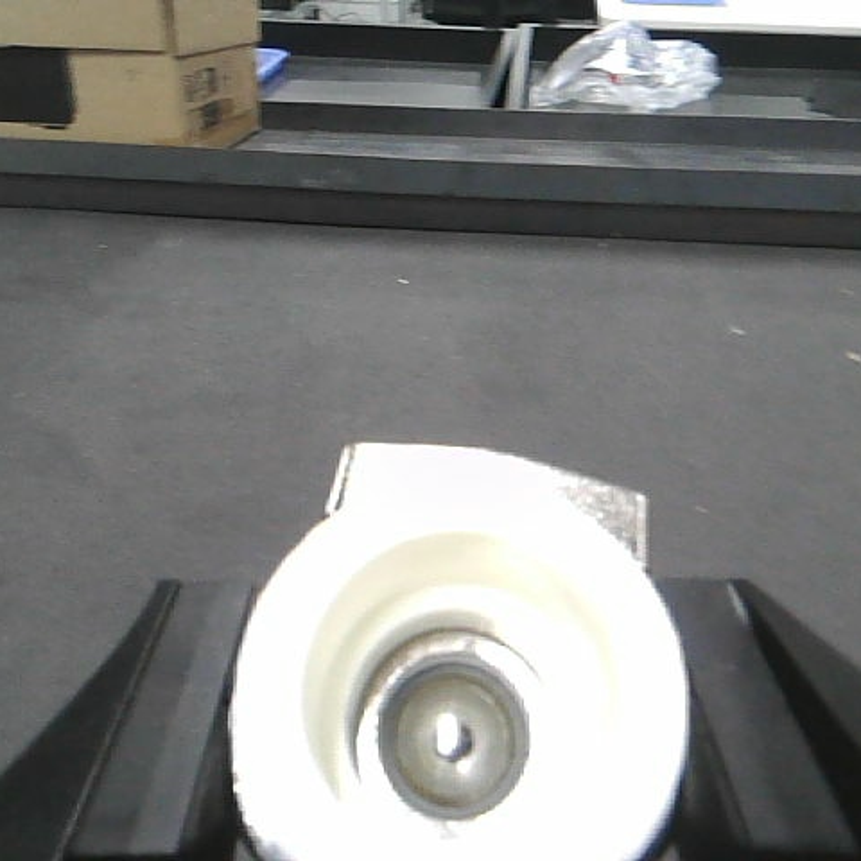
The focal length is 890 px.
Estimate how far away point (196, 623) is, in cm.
10.1
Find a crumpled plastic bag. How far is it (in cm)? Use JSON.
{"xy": [623, 69], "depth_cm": 160.1}
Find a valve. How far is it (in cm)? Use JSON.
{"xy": [456, 689], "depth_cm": 10.3}
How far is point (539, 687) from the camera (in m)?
0.101
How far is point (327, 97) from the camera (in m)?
1.502
